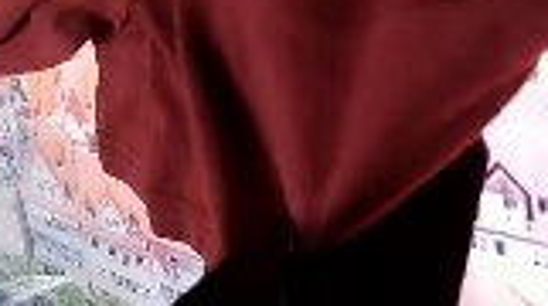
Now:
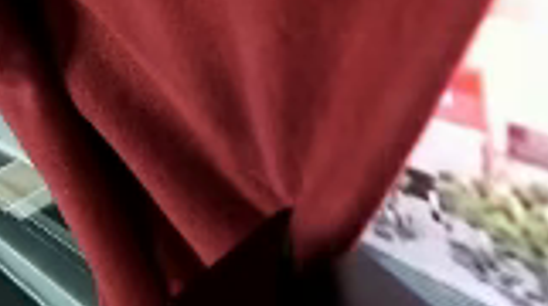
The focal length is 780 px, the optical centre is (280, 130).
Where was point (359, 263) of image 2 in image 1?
on the gripper
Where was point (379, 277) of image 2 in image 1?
on the gripper
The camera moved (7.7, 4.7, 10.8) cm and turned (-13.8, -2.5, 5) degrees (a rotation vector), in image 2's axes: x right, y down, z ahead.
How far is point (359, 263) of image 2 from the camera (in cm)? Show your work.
In image 1: it moves with the camera, so can't triangulate
Depth ≈ 13.1 cm
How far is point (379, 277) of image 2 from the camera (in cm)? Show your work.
In image 1: it moves with the camera, so can't triangulate
Depth ≈ 12.6 cm
